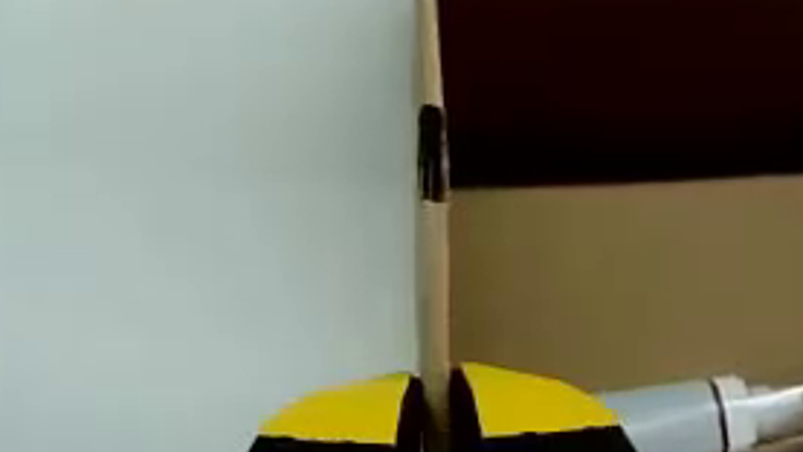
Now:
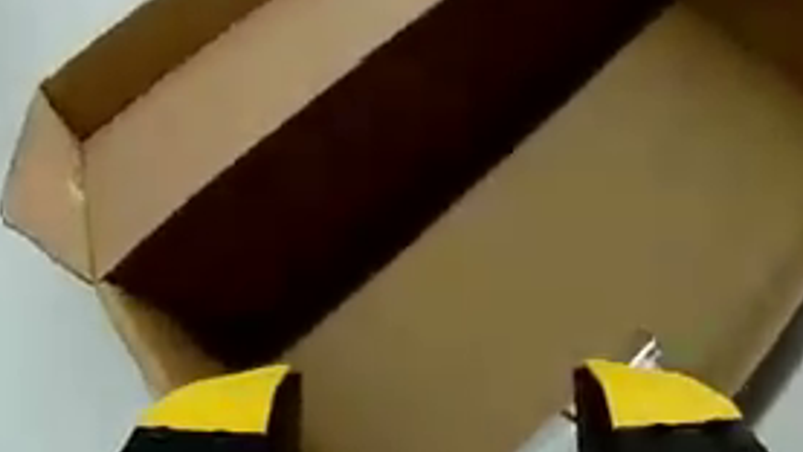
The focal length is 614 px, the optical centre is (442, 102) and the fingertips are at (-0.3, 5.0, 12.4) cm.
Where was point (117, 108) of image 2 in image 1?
out of view
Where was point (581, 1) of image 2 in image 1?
out of view
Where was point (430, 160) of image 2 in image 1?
[697, 125]
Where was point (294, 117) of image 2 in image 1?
out of view
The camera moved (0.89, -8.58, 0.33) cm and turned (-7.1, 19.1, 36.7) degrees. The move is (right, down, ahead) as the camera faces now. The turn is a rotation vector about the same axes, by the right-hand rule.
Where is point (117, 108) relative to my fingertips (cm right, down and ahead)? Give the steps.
In image 1: out of view, so can't triangulate
Depth by eye ~ 29.7 cm
Right of the camera ~ -17.5 cm
Down from the camera ~ 0.3 cm
Offset = (right, down, depth) - fingertips = (-17.5, 0.3, 29.7) - (-0.3, 5.0, 12.4) = (-17.2, -4.7, 17.3) cm
Between the fingers? no
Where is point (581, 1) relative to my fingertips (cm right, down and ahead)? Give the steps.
In image 1: out of view, so can't triangulate
Depth by eye ~ 27.5 cm
Right of the camera ~ 6.4 cm
Down from the camera ~ -4.6 cm
Offset = (right, down, depth) - fingertips = (6.4, -4.6, 27.5) - (-0.3, 5.0, 12.4) = (6.7, -9.6, 15.1) cm
Between the fingers? no
